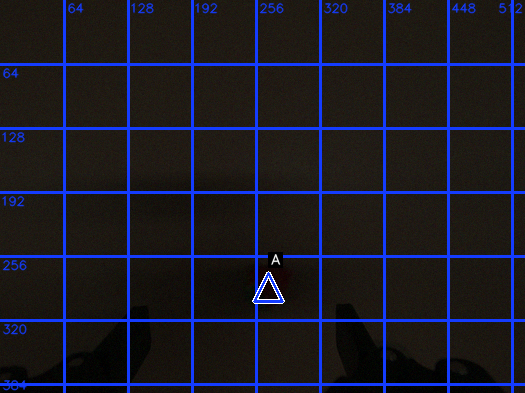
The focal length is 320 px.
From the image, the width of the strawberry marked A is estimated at 3.0 cm.
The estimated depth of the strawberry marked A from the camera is 21.8 cm.
